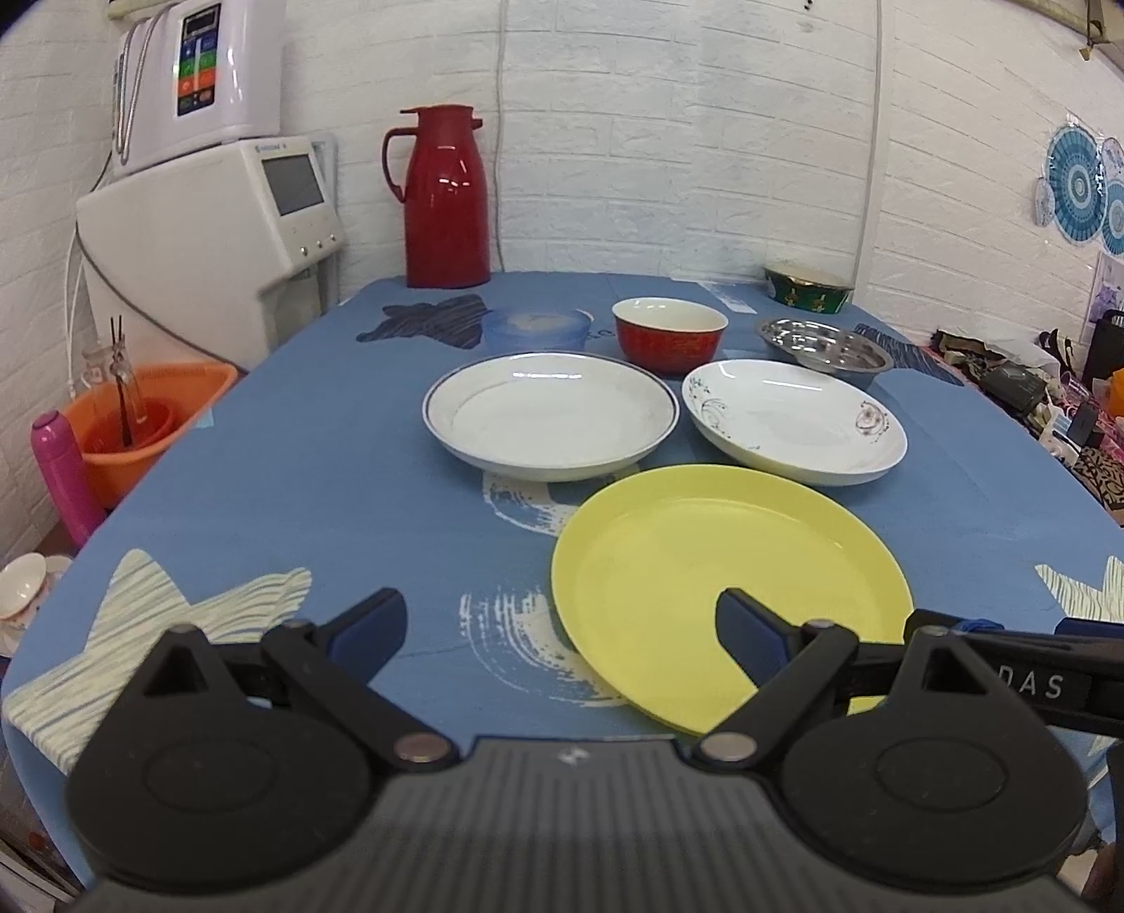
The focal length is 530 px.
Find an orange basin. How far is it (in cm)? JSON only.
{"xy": [153, 424], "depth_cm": 60.2}
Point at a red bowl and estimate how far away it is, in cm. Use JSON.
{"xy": [669, 332], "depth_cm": 42.9}
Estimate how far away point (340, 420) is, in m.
0.39
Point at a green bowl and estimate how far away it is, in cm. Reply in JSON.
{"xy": [808, 286], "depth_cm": 72.3}
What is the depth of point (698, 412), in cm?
38.4
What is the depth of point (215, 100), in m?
0.47
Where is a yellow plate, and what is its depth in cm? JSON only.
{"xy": [670, 574], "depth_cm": 26.1}
